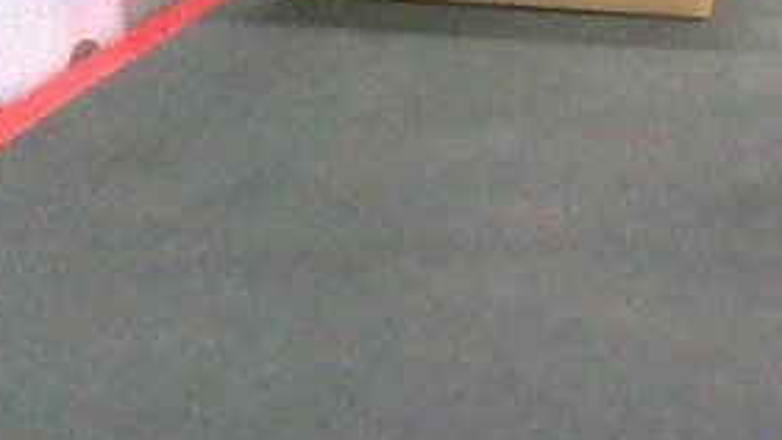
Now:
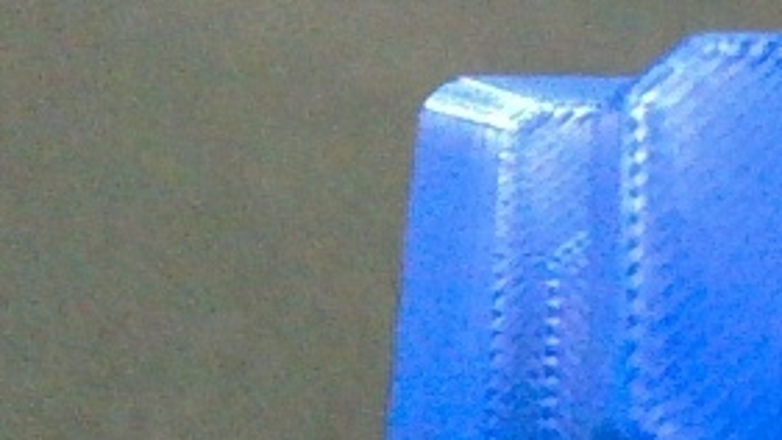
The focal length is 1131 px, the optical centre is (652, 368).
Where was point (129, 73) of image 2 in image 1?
[427, 321]
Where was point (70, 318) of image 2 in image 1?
[446, 427]
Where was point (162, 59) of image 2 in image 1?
[443, 314]
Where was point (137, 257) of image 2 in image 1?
[470, 400]
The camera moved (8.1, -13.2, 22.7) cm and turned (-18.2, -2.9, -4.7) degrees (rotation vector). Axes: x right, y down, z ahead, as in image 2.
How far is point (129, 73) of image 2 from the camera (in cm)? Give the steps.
Same point in image 1: (427, 321)
Lens distortion: small
With the camera's turn undone = (427, 321) rotated by (18.2, 2.9, 4.7) degrees = (493, -72)
Shift in x = 493 - 129 = 364 px
Pixels from centre = 493 - 652 = -159 px
Depth = (focal length * move right - pixels from centre * move ahead) / shift = (1131 * 8.1 - (-159) * 22.7) / 364 = (9161.1 - (-3609.3)) / 364 = 12770.4 / 364 = 35.1 cm
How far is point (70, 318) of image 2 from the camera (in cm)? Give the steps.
Same point in image 1: (446, 427)
Lens distortion: small
With the camera's turn undone = (446, 427) rotated by (18.2, 2.9, 4.7) degrees = (509, 46)
Shift in x = 509 - 70 = 439 px
Pixels from centre = 509 - 652 = -143 px
Depth = (focal length * move right - pixels from centre * move ahead) / shift = (1131 * 8.1 - (-143) * 22.7) / 439 = (9161.1 - (-3246.1)) / 439 = 12407.2 / 439 = 28.3 cm
